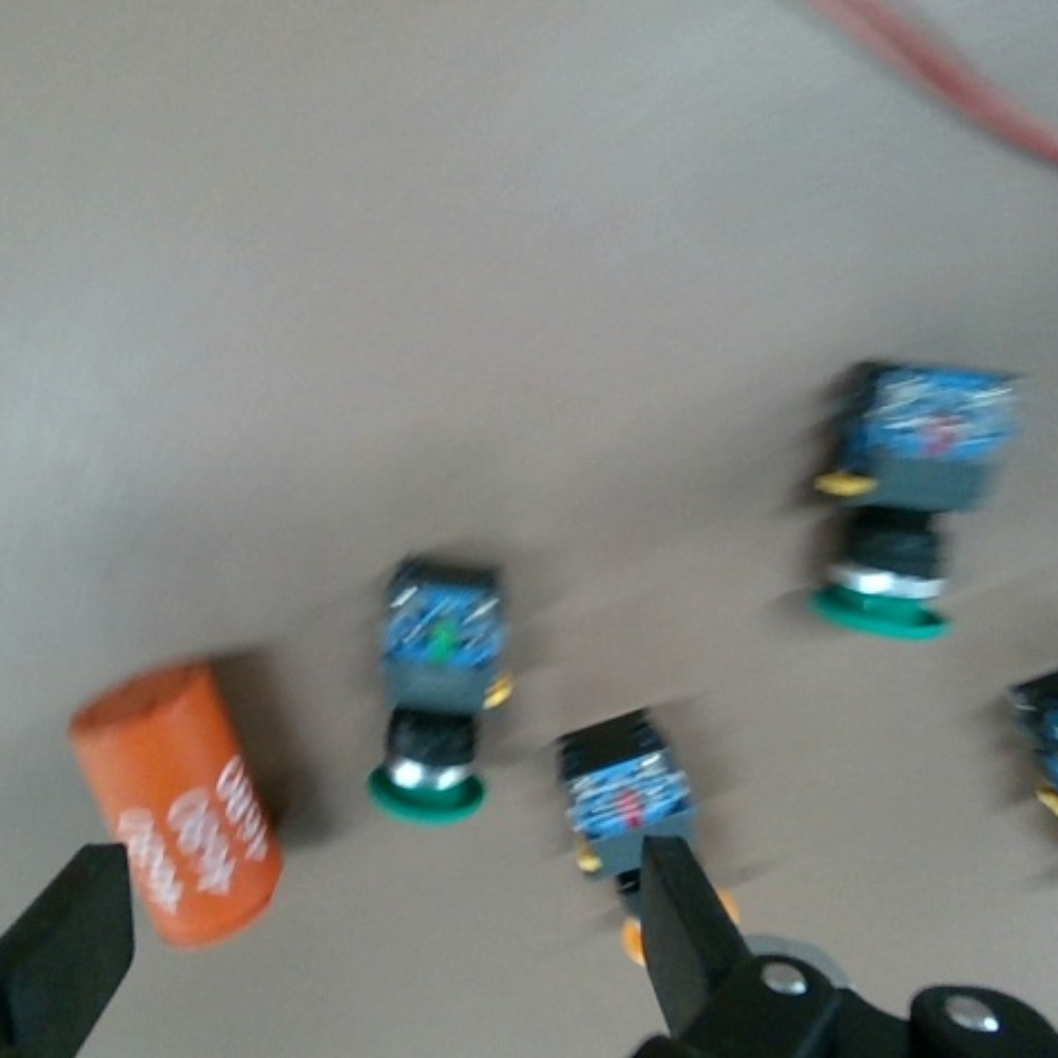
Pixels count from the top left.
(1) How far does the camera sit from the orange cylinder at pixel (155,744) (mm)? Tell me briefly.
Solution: 262 mm from the camera.
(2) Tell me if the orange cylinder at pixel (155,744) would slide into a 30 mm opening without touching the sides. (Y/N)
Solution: N
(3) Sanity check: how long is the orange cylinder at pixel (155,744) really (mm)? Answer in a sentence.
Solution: That's around 88 mm.
